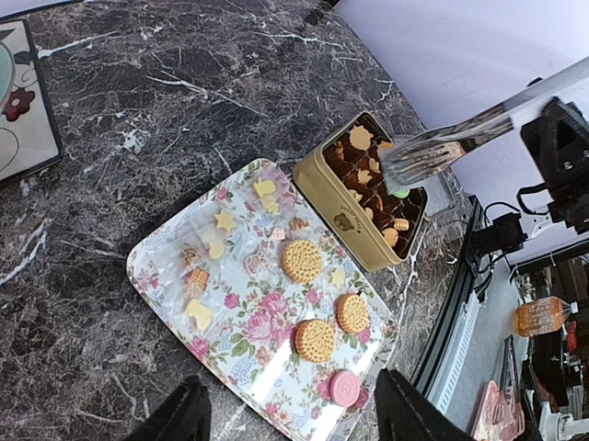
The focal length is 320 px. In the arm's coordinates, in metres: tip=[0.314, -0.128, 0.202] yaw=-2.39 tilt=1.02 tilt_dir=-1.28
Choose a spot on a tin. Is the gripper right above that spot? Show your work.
Tin: at (336, 197)
Going straight down, the gripper lands at: (161, 368)
Error right in the picture ≈ 0.173 m
Error up in the picture ≈ 0.198 m
Picture right, in the arm's axes = (cos(yaw), sin(yaw)) = (cos(-2.39), sin(-2.39)) = (-0.731, -0.683)
Picture up, in the arm's axes = (-sin(yaw), cos(yaw)) = (0.683, -0.731)
Move = error right × picture right + error up × picture up = 0.173 × (-0.731, -0.683) + 0.198 × (0.683, -0.731) = (0.009, -0.263) m
Target = tip + move = (0.314, -0.128) + (0.009, -0.263) = (0.323, -0.391) m
Distance to move = √(0.009² + (-0.263)²) = 0.263 m
Lined up (within 0.02 m)? 0.263 ≥ 0.02, so no
